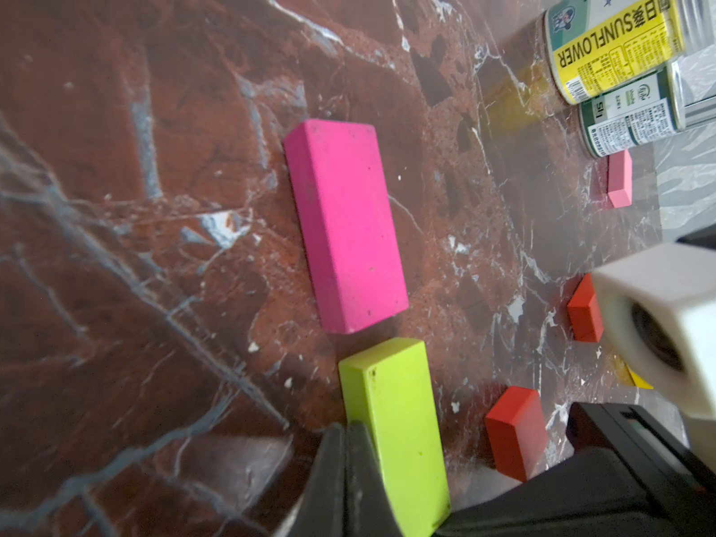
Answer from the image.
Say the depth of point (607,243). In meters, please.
I'd say 0.327 meters.
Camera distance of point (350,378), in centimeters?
Maybe 9.7 centimeters.
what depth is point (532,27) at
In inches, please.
It's 9.7 inches away.
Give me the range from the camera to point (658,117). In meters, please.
Close to 0.270 meters.
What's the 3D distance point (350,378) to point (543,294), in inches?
I'd say 6.9 inches.
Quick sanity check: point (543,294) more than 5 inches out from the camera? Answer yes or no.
Yes
